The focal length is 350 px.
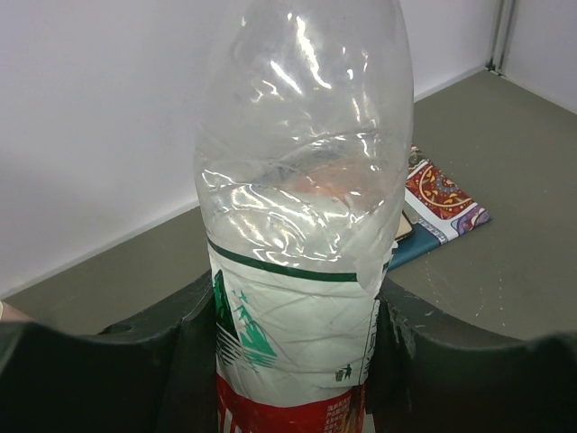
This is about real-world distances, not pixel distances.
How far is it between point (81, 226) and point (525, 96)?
2.921ft

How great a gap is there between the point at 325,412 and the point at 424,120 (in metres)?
0.70

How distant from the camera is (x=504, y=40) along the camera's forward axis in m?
0.73

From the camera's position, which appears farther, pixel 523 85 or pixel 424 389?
pixel 523 85

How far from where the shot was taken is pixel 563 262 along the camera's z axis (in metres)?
0.45

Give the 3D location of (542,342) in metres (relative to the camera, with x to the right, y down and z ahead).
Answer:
(0.024, 0.012, 0.034)

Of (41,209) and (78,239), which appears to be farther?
(78,239)

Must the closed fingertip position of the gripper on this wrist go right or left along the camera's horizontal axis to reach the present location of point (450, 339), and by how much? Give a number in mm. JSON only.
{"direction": "right", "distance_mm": 28}

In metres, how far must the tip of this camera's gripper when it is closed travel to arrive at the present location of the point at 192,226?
0.55

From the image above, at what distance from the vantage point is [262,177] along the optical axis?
0.09 metres

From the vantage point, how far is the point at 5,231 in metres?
0.62

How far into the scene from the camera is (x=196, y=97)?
0.60 m

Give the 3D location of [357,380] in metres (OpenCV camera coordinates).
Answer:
(0.017, 0.042, 0.091)

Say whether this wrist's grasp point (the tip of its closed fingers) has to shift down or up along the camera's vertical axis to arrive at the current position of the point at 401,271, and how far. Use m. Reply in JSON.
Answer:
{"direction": "down", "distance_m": 0.058}

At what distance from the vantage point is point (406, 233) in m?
0.52

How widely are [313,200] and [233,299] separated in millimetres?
31

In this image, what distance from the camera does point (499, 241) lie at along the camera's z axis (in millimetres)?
493

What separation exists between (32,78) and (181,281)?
371 millimetres

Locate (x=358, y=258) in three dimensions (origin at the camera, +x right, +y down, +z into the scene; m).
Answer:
(0.014, 0.009, 0.078)

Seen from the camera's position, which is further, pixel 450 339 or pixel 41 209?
pixel 41 209

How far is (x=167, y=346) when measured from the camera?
6.6cm

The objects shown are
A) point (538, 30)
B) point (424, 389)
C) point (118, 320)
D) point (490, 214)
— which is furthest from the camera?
point (538, 30)

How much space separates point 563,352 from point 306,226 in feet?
0.17

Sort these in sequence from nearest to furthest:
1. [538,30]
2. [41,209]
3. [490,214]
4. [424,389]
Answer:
[424,389]
[490,214]
[41,209]
[538,30]

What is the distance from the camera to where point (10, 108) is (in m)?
0.51

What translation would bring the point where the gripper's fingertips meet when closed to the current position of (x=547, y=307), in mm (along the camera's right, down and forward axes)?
(309, 90, 274)
